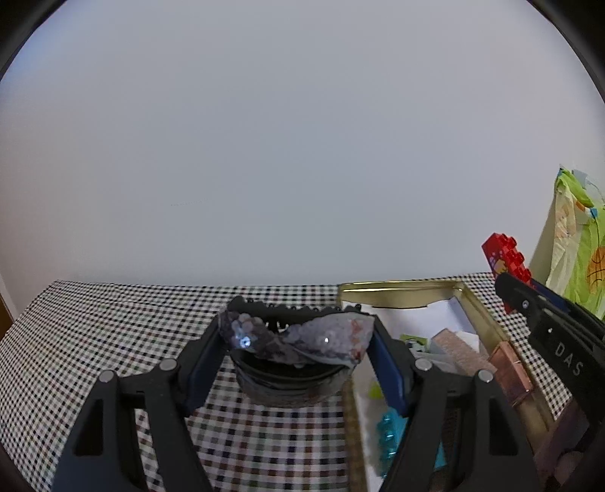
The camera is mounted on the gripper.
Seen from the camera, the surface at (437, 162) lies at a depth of 11.2 inches.
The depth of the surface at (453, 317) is 10.5 inches.
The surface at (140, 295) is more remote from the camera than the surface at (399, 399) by 10.5 inches.
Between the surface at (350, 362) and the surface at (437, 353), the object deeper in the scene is the surface at (437, 353).
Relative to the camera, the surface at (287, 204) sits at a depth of 12.5 inches.
